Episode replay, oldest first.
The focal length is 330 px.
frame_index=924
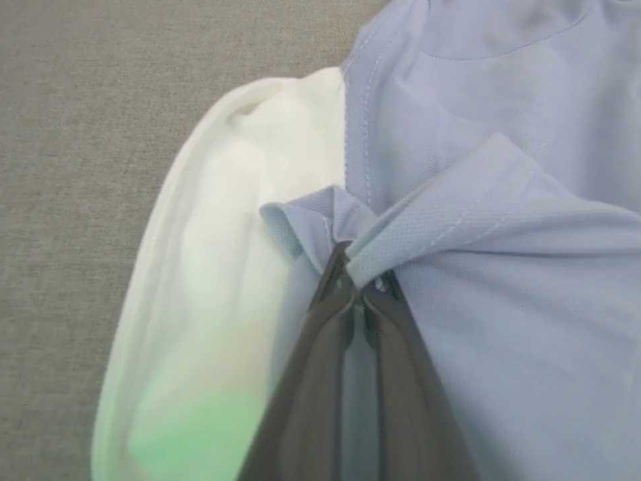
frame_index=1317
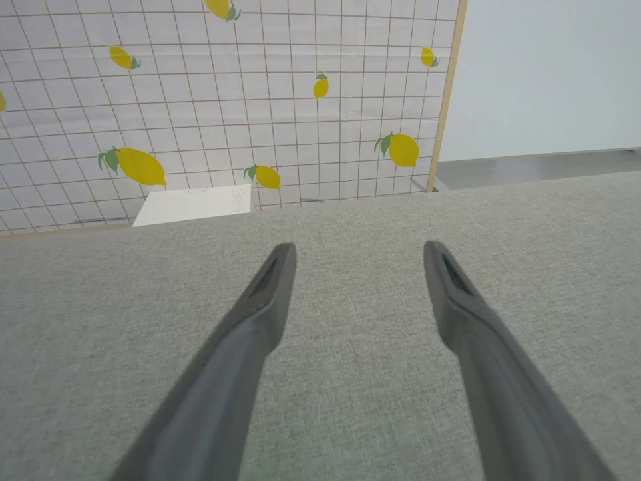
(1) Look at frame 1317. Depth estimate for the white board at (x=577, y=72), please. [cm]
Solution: about 93.3 cm
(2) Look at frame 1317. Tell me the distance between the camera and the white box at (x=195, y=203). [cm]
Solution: about 71.7 cm
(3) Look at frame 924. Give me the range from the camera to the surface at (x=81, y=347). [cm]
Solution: about 10.9 cm
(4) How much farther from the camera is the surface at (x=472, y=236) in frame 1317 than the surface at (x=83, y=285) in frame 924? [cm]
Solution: 11.9 cm
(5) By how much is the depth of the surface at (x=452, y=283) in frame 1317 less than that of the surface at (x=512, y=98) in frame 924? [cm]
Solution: 6.7 cm
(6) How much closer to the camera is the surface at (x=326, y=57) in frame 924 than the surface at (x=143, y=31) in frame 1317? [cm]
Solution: 40.3 cm
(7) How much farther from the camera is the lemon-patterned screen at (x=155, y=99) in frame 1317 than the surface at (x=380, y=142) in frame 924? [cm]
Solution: 50.2 cm
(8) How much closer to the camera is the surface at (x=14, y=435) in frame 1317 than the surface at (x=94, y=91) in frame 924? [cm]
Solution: 2.5 cm
